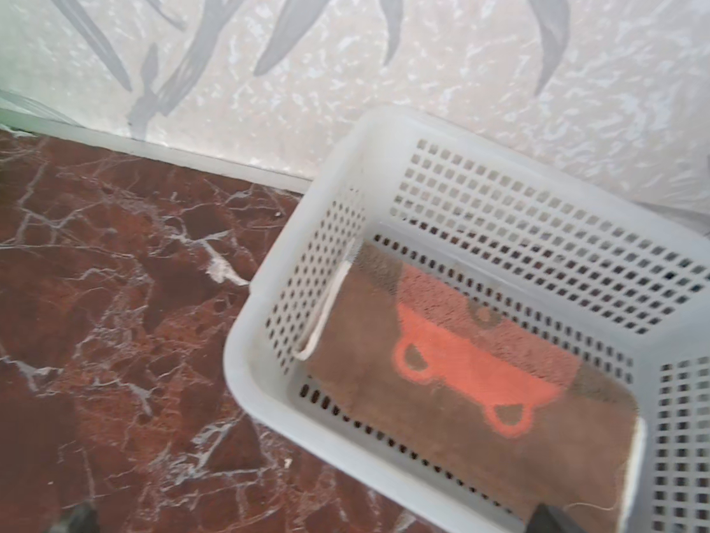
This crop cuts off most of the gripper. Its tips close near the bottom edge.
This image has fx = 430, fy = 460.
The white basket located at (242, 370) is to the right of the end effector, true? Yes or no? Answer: no
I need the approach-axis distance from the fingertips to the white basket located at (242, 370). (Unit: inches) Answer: 5.3 in
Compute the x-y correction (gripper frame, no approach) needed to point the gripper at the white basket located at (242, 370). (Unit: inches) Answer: 1.4 in to the left, 2.6 in down
